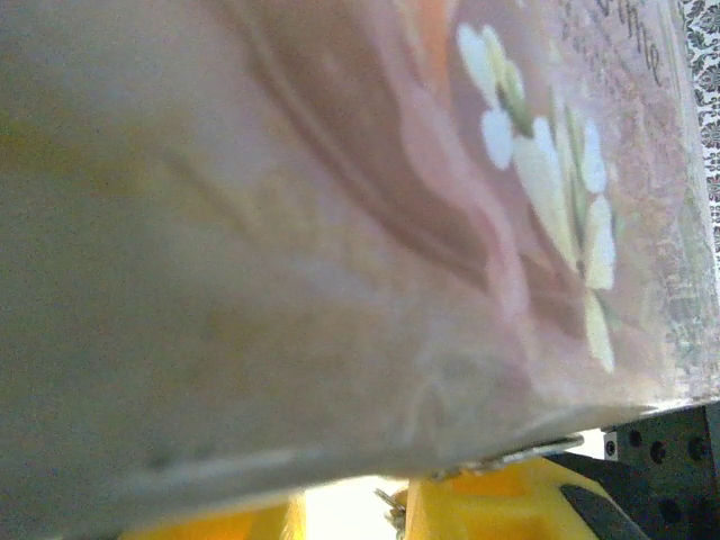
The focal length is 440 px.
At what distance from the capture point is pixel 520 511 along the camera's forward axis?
0.059 m

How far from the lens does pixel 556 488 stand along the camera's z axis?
62 millimetres

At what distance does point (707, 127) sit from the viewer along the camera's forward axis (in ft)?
1.619

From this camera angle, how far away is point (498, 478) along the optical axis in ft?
0.225

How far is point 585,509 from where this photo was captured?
0.058m

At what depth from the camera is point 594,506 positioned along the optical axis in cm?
5.8

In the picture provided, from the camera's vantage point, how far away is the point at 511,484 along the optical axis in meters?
0.065

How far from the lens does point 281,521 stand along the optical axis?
0.055 m
